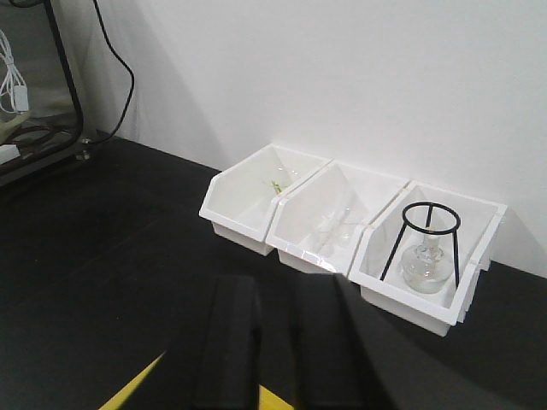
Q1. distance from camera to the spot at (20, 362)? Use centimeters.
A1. 59.6 centimeters

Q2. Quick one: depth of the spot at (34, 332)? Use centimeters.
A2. 64.2 centimeters

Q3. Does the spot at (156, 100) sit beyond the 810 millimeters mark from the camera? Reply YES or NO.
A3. YES

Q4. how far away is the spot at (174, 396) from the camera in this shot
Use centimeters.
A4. 7.0 centimeters

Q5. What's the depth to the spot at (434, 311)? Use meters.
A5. 0.563 meters

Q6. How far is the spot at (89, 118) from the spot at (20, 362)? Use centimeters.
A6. 70.3 centimeters

